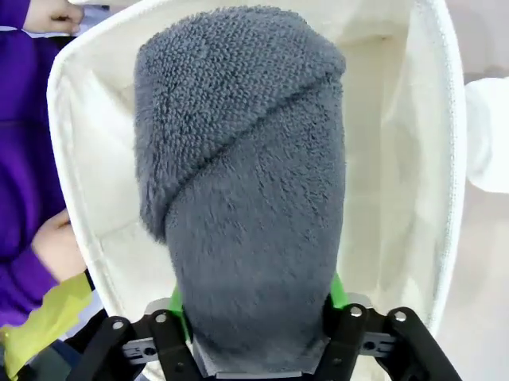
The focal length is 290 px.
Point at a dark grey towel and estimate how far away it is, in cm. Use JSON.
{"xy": [247, 199], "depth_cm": 8.4}
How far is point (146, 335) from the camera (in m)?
0.092
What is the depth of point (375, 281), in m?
0.247
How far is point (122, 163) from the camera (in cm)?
20.3
